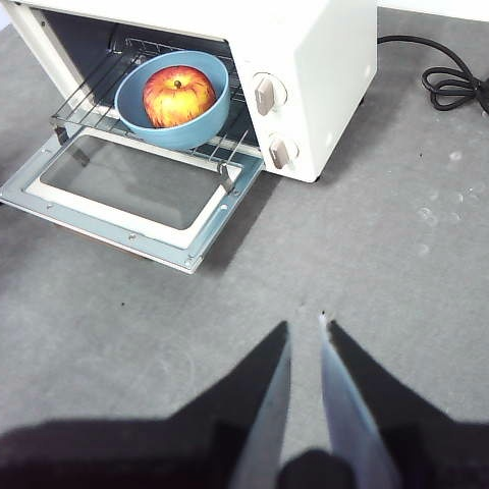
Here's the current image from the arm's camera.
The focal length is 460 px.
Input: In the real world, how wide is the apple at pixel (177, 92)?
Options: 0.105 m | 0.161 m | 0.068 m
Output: 0.068 m
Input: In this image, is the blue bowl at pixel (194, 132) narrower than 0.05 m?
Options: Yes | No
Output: No
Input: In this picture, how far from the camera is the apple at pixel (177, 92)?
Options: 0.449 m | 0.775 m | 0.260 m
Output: 0.449 m
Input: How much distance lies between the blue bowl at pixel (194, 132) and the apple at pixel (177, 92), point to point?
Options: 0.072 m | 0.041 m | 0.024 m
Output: 0.041 m
